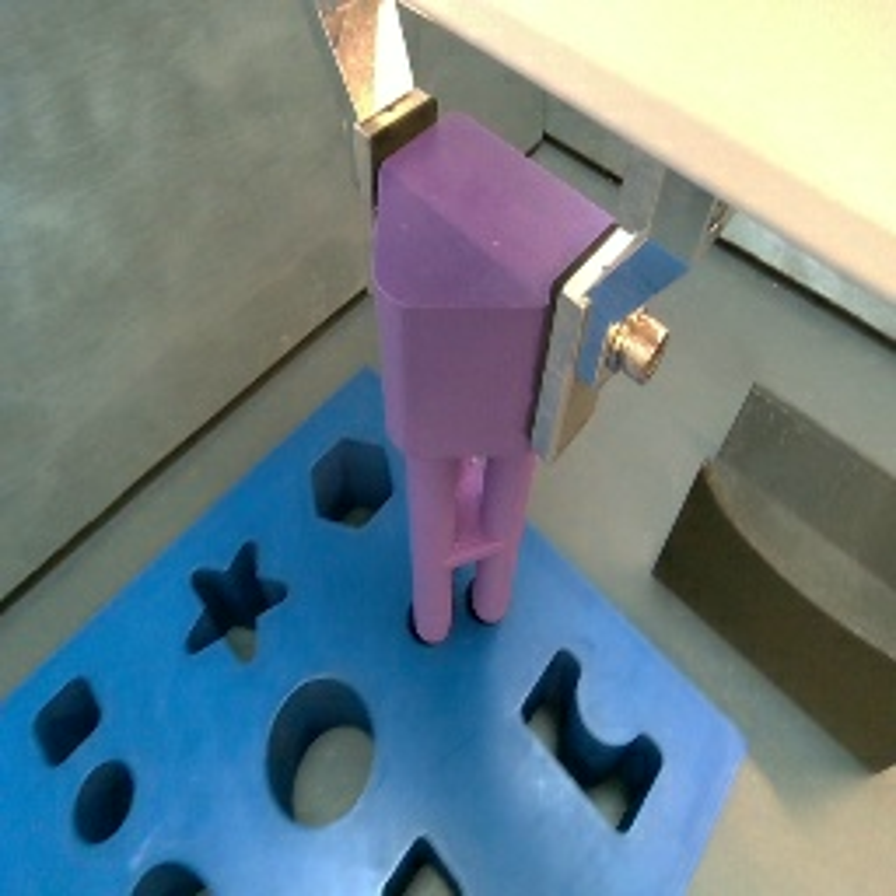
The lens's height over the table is 265 millimetres.
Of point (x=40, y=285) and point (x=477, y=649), point (x=477, y=649) is lower.
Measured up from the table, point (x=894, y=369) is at 0 millimetres.
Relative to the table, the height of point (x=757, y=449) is 16 millimetres.
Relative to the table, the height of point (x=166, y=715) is 49 millimetres.
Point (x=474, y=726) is 49 millimetres above the table.
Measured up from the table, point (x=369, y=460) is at 39 millimetres.
